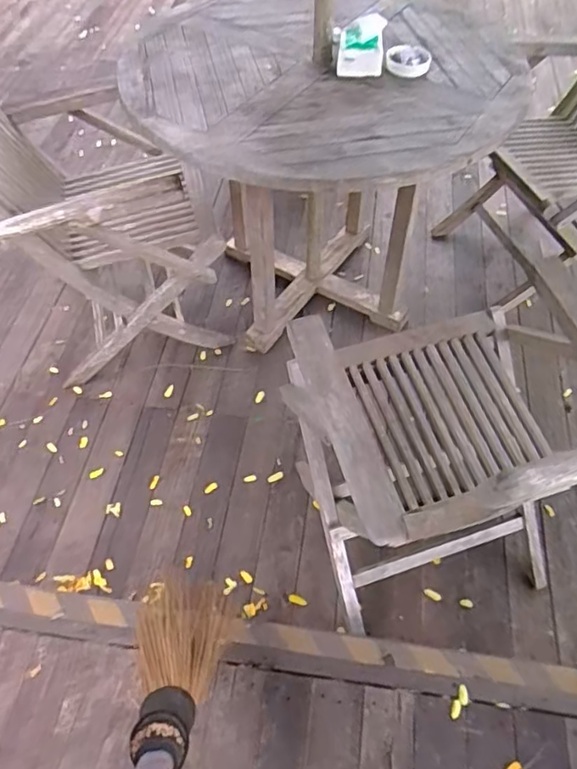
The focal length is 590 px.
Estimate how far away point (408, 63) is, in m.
1.288
